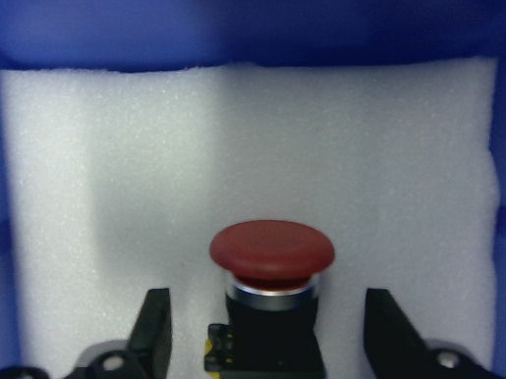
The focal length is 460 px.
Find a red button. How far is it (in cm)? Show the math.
Location: (267, 253)
Edge pixels: (210, 254), (334, 254)
Size in pixels = 334 - 210 = 124 px
Physical size ≈ 3.7 cm
Distance = focal length × physical size / size in pixels = 460 × 3.7 / 124 = 13.7 cm
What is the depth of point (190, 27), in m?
0.14
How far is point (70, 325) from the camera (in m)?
0.17
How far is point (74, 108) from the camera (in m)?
0.16
